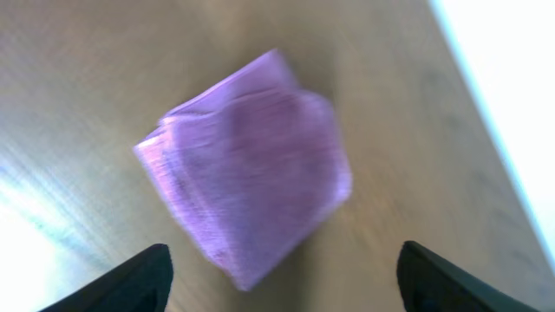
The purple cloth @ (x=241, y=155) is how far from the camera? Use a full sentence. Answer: The image puts the purple cloth @ (x=241, y=155) at a depth of 9.3 inches.
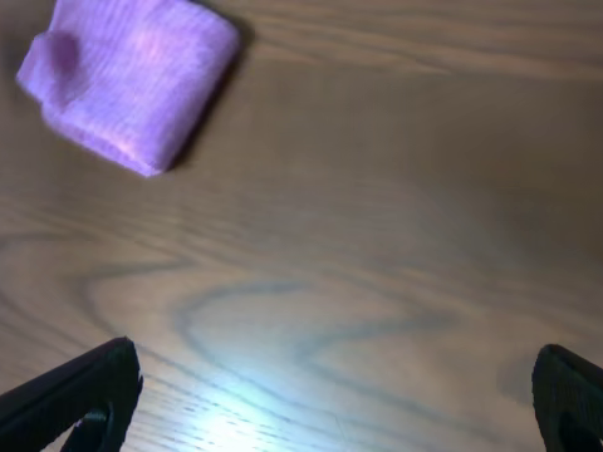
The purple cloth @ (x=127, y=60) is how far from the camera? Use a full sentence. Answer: The image puts the purple cloth @ (x=127, y=60) at a depth of 12.9 inches.
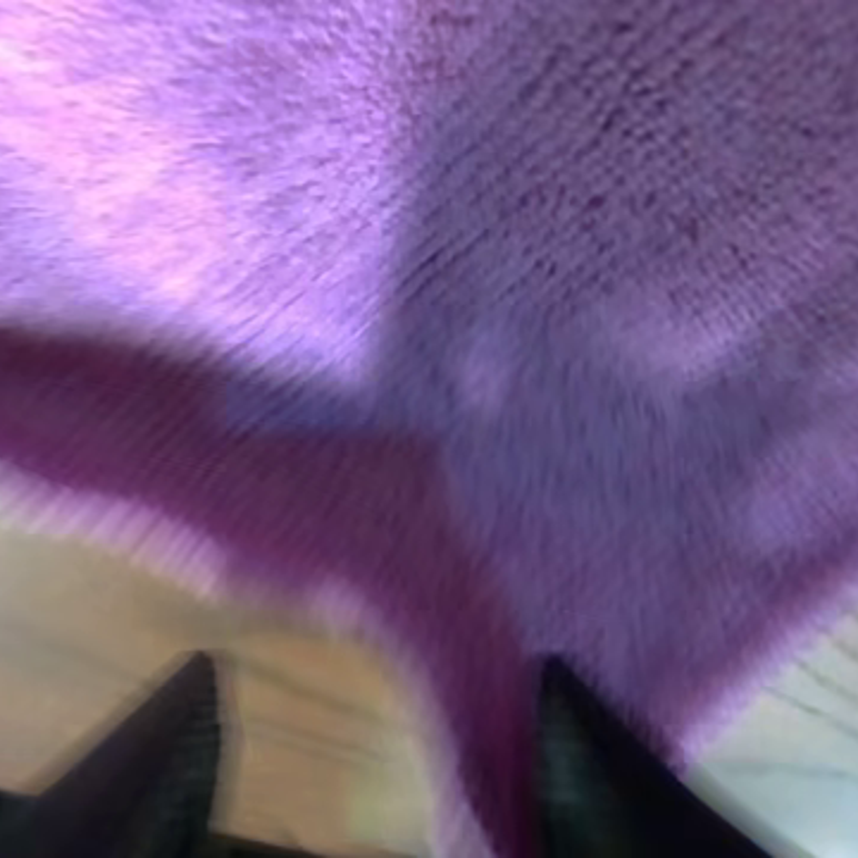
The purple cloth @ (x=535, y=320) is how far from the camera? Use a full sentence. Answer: The image puts the purple cloth @ (x=535, y=320) at a depth of 3.5 inches.
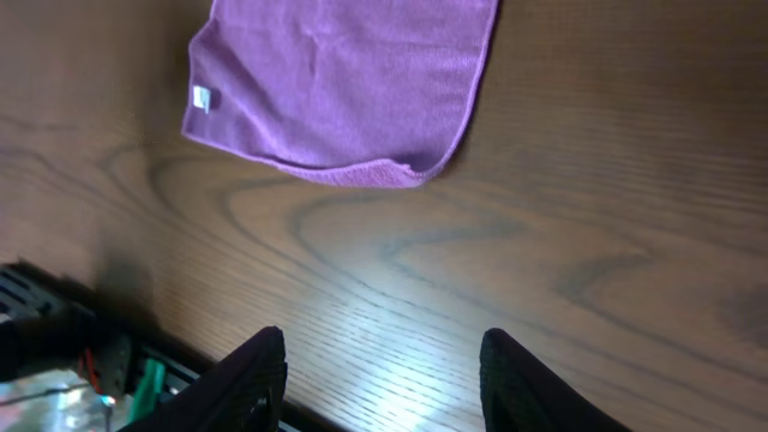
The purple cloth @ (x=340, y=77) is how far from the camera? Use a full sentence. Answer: The image puts the purple cloth @ (x=340, y=77) at a depth of 13.7 inches.
